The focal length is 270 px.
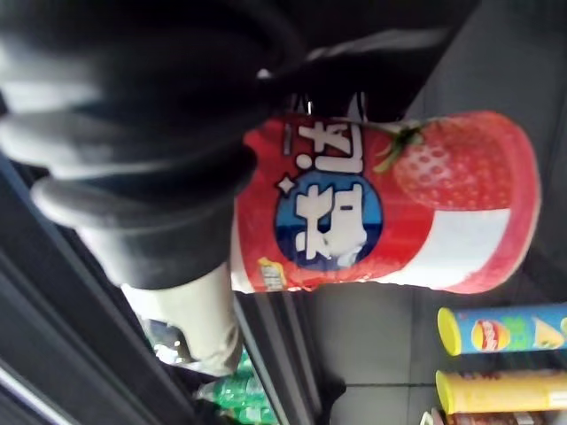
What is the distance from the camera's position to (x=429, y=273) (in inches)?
3.26

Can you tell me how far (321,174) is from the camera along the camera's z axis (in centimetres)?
7.8

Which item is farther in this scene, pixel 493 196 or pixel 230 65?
pixel 493 196

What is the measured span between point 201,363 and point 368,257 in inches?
2.34

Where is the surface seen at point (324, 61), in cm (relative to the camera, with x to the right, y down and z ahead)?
(1.3, -4.4, 7.3)

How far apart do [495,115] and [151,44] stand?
0.098m

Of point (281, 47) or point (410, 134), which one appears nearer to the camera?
point (281, 47)

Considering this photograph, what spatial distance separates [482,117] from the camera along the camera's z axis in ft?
0.274

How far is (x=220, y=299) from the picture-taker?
75 mm

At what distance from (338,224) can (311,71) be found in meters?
0.045

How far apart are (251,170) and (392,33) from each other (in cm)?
4.7

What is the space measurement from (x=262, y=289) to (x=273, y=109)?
58 millimetres

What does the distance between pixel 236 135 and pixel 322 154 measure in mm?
31

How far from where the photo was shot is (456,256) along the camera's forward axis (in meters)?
0.080

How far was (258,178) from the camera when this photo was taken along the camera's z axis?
0.076m

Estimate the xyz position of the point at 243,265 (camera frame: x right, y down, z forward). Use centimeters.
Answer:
(-1.0, 1.3, 7.9)

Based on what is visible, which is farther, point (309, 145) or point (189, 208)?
point (309, 145)

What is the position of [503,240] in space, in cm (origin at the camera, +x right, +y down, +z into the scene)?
(6.6, 0.5, 7.7)

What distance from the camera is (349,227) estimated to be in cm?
7.8

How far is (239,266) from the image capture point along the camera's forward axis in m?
0.080

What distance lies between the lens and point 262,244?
0.255 ft
